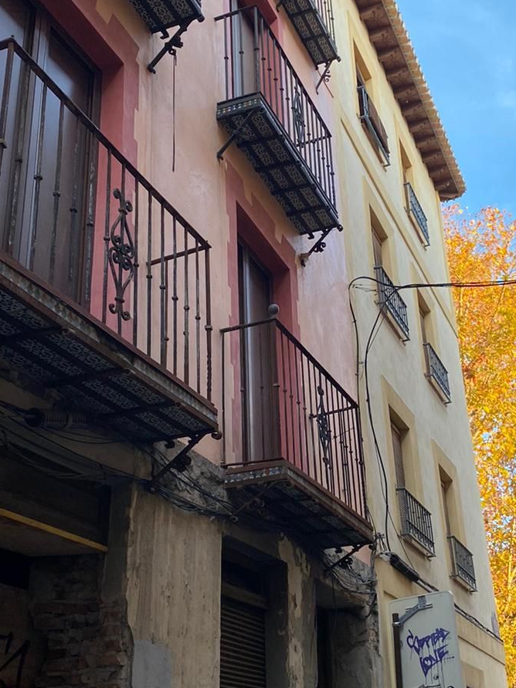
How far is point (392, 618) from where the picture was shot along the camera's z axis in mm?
8643

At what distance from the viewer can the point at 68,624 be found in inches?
204

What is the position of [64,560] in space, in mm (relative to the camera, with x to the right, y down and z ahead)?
(-1112, 1250, 5296)

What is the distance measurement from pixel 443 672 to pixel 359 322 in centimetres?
476

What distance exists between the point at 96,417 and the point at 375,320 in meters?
7.09

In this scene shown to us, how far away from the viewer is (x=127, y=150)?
620 centimetres

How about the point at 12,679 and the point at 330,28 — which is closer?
the point at 12,679

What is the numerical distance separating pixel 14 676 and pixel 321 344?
5.19m

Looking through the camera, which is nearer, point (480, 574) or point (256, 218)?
point (256, 218)

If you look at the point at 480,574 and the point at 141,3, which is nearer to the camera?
the point at 141,3

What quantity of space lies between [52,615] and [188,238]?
2855 mm

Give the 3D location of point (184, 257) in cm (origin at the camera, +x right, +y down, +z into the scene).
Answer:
(-52, -61, 641)

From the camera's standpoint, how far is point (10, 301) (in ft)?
12.3

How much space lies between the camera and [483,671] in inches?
535

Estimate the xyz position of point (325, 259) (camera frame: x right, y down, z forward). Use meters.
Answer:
(0.77, -0.96, 10.20)

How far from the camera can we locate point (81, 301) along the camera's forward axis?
530cm

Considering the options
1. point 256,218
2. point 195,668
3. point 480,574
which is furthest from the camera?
point 480,574

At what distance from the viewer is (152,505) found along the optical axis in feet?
18.1

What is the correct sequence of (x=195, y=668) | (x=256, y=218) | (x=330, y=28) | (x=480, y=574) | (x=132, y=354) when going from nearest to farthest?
(x=132, y=354) < (x=195, y=668) < (x=256, y=218) < (x=330, y=28) < (x=480, y=574)

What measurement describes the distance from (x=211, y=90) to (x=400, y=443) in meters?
5.84

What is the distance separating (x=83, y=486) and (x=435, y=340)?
1119 centimetres

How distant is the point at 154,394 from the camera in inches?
186

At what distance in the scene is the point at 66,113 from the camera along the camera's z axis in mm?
5762
